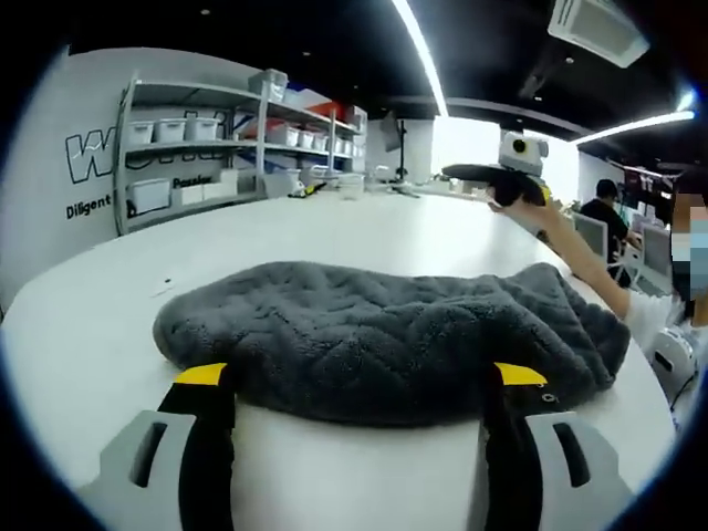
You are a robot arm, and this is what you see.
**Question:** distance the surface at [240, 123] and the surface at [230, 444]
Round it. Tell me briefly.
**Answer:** I'd say 333 centimeters.

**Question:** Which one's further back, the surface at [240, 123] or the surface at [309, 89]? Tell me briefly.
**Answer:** The surface at [309, 89].

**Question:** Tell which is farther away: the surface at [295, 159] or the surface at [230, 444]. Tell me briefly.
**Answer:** The surface at [295, 159] is more distant.

